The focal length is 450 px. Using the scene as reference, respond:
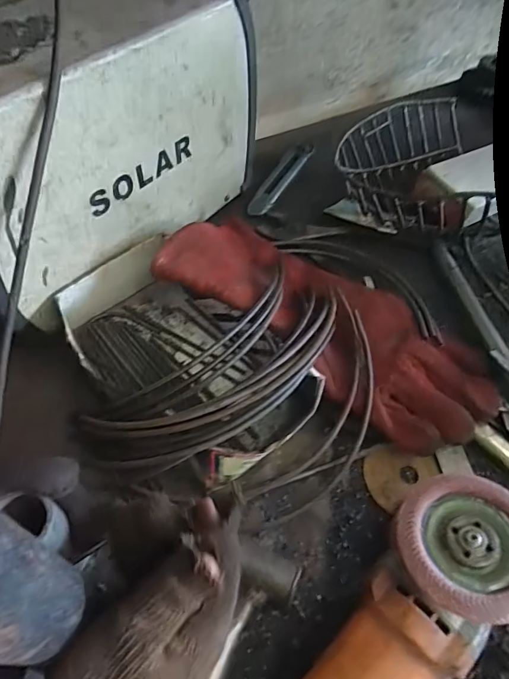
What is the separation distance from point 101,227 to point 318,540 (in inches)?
12.98

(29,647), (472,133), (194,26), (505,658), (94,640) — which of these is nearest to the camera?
(29,647)

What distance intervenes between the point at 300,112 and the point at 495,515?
25.81 inches

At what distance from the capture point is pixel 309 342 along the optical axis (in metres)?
0.365

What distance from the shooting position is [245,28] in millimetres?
427

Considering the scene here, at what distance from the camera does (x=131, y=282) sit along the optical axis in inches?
18.61

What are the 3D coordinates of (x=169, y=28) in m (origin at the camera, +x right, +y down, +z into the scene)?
(-0.068, -0.250, 0.359)

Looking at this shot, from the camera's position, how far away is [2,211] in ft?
1.067

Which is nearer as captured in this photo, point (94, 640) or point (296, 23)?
point (94, 640)

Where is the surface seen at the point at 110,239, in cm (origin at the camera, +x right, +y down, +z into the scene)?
(-13.7, -9.5, 42.6)

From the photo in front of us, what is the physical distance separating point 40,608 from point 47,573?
1.4cm

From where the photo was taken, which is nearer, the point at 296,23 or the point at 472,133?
the point at 296,23

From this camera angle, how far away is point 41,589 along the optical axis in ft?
0.601

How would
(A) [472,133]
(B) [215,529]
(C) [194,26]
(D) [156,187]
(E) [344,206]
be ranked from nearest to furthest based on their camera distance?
(B) [215,529] < (C) [194,26] < (D) [156,187] < (E) [344,206] < (A) [472,133]

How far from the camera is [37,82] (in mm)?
297

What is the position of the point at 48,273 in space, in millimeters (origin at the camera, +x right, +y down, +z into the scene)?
(-179, -57, 389)

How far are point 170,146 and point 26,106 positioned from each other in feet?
0.492

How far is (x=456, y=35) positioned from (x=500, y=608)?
0.848 meters

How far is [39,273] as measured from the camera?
382mm

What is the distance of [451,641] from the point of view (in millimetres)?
257

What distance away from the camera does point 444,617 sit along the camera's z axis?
263mm

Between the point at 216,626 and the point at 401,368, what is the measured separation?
251 millimetres

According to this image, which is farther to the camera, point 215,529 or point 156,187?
point 156,187
